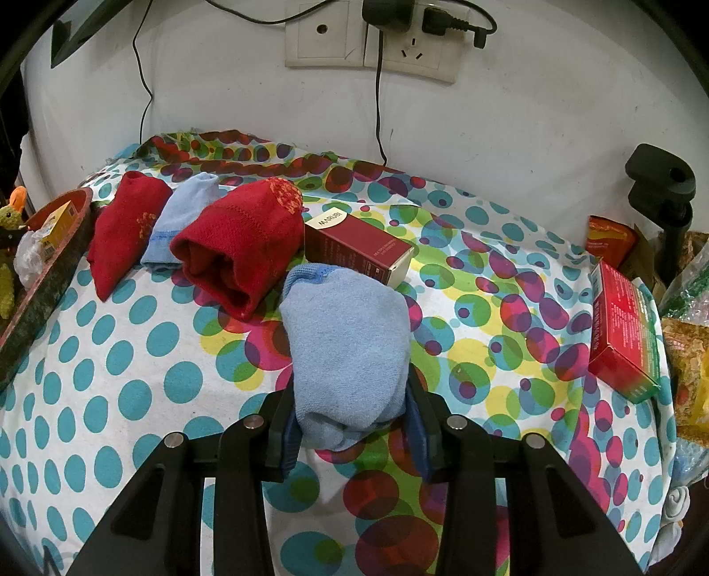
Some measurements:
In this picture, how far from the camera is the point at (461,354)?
140 mm
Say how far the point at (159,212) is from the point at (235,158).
166 mm
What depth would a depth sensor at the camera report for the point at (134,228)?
150 mm
